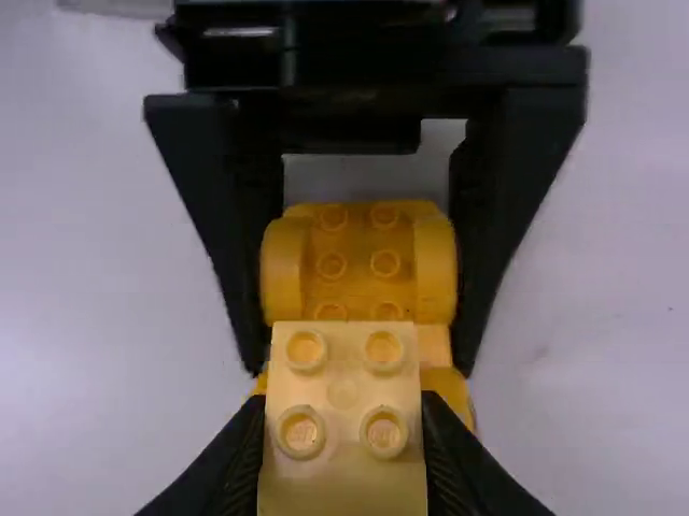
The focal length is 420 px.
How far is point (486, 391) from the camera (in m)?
0.13
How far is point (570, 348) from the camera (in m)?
0.14
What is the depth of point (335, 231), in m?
0.11
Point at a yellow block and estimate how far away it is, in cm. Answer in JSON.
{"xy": [342, 448], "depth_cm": 8.0}
